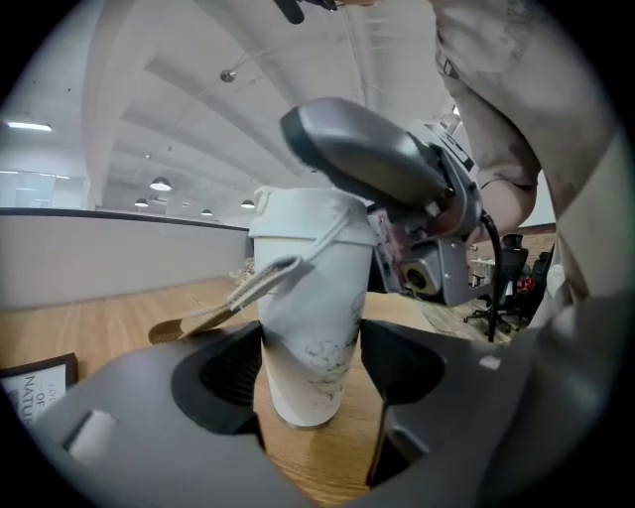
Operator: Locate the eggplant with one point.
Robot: I'd need a view that shows the eggplant, and this one doesn't.
Operator: What's the z-distance of the spot at [425, 132] from the camera, in meters?
Robot: About 2.35 m from the camera.
Operator: Give a pixel on a white bottle, and its distance along the optical axis in meters.
Robot: [313, 327], 0.07 m
Operator: In three-dimensional space, how far apart are the spot at [253, 137] and the spot at [186, 160], in meters?
Robot: Roughly 2.64 m.
